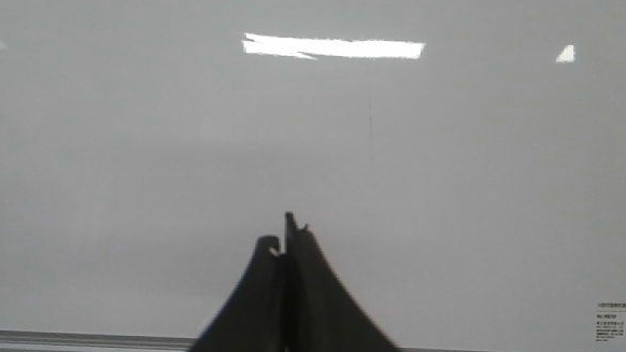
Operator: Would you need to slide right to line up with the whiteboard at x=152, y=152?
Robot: No
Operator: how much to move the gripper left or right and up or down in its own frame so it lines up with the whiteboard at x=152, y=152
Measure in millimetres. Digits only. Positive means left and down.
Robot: 92, 73
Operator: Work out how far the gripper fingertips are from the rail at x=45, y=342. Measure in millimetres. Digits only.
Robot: 322
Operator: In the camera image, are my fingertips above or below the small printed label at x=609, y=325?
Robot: Above
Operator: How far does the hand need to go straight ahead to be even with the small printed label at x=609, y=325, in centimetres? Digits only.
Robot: 21.0
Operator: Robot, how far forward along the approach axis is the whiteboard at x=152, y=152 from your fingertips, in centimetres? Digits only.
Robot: 24.0
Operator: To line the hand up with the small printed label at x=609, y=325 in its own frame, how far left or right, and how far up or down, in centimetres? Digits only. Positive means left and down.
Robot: -23.0, 19.2
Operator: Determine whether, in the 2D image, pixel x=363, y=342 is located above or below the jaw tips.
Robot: Below
